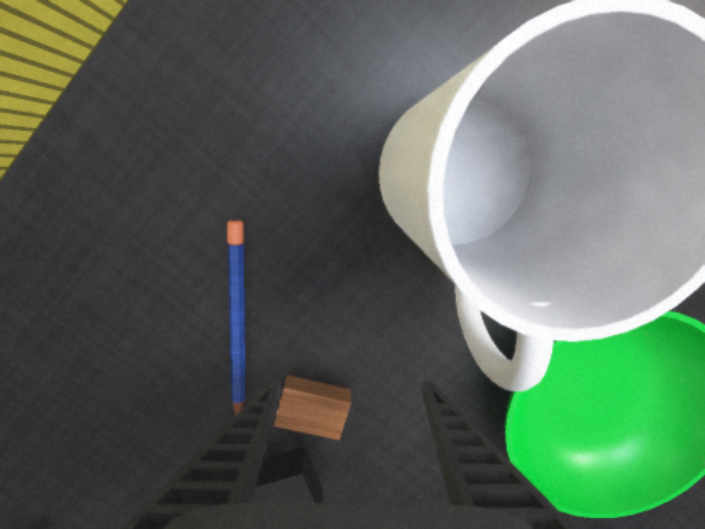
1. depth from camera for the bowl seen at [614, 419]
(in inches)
Roughly 9.1in from the viewpoint.
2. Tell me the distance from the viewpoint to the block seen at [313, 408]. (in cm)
21.2cm or so.
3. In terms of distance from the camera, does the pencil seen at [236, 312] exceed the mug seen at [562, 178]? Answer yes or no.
yes
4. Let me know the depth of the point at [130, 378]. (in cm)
21.8cm, roughly.
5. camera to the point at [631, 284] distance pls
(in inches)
4.3in from the camera.
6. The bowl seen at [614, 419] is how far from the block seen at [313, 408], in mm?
Just about 175mm.
